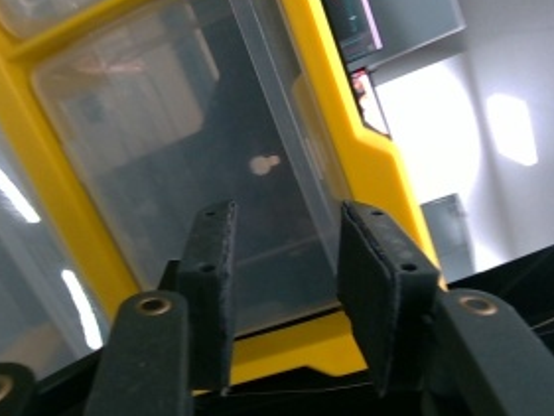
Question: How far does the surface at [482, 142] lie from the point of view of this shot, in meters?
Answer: 2.122

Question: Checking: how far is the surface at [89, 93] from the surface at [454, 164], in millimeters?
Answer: 2234

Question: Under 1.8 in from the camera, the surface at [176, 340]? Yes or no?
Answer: No

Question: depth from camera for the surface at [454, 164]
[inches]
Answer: 84.9

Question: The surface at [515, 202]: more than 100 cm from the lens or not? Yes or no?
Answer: Yes

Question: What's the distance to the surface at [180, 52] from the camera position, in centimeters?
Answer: 12.7

